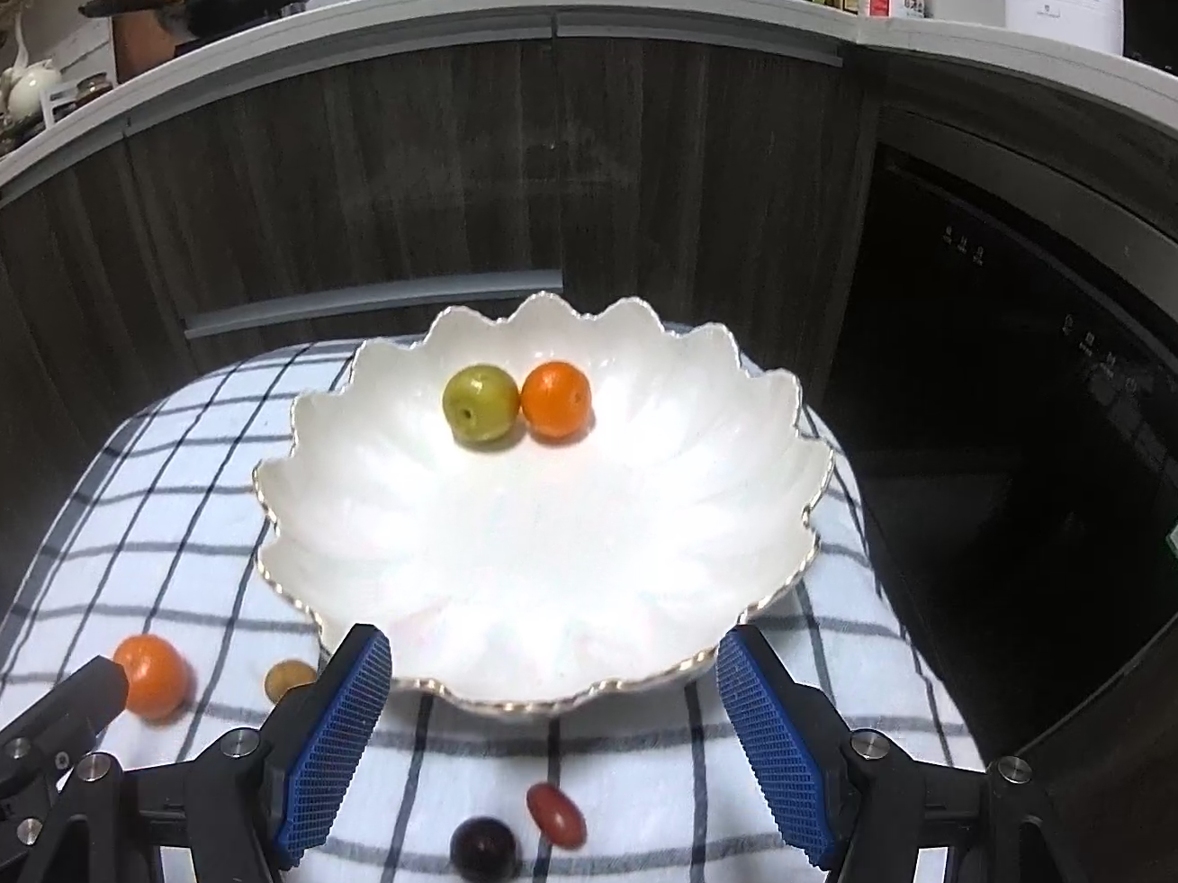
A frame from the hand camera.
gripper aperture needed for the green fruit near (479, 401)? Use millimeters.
About 46 mm
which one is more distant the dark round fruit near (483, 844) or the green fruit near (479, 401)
The green fruit
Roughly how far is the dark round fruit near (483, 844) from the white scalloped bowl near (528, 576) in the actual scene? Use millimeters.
About 136 mm
